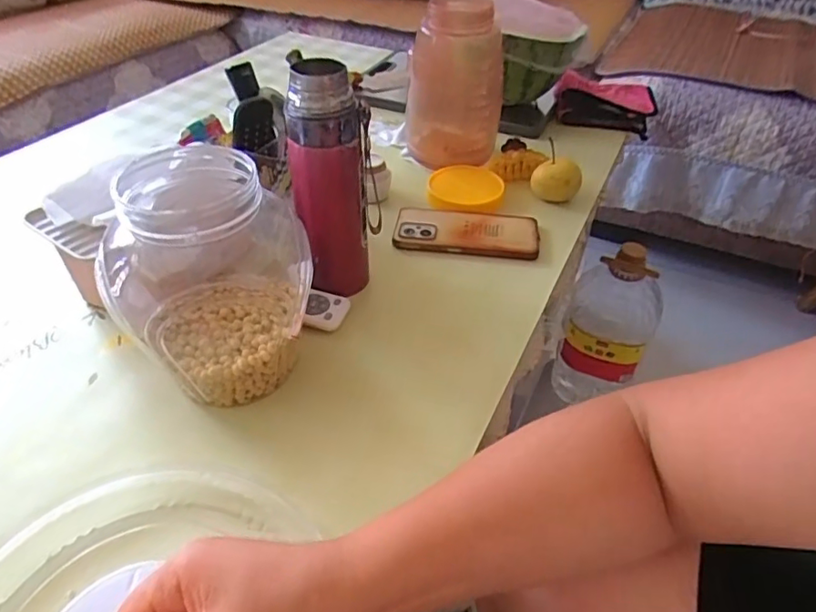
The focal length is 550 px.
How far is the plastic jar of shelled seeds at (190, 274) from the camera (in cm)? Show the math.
Opposite edges: (204, 144), (204, 403)
Real size across the line of sight ≈ 19.4 cm
Size in the image = 403 - 144 = 259 px
Distance = focal length * real size / size in the image = 550 * 19.4 / 259 = 41.2 cm
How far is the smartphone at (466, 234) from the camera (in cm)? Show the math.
Opposite edges: (394, 228), (540, 240)
Real size across the line of sight ≈ 16.7 cm
Size in the image = sqrt((540 - 394)^2 + (240 - 228)^2) = 146 px
Distance = focal length * real size / size in the image = 550 * 16.7 / 146 = 62.9 cm
